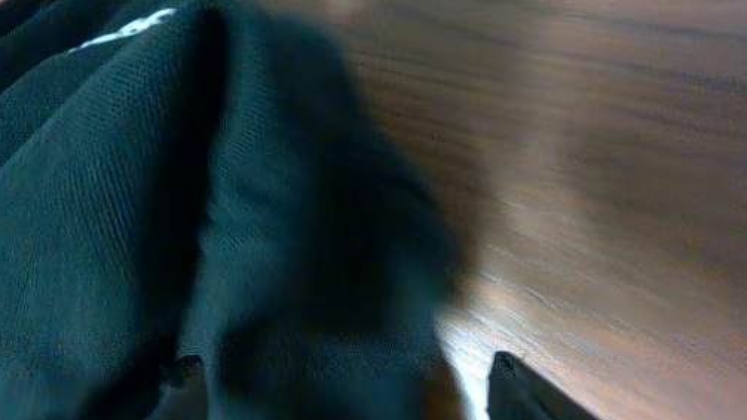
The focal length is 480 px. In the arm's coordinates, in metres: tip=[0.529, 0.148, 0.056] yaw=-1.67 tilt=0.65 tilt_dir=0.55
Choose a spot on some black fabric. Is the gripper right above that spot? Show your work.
Black fabric: at (168, 210)
Spot straight below the gripper: (428, 342)
Error right in the picture ~ -0.078 m
Error up in the picture ~ 0.041 m
Picture right, in the arm's axes = (cos(yaw), sin(yaw)) = (cos(-1.67), sin(-1.67)) = (-0.099, -0.995)
Picture up, in the arm's axes = (-sin(yaw), cos(yaw)) = (0.995, -0.099)
Move = error right * picture right + error up * picture up = -0.078 * (-0.099, -0.995) + 0.041 * (0.995, -0.099) = (0.049, 0.074) m
New position = tip + move = (0.529, 0.148) + (0.049, 0.074) = (0.578, 0.222) m
Length of the move = sqrt(0.049**2 + 0.074**2) = 0.089 m
Lined up (within 0.02 m)? 0.089 >= 0.02, so no
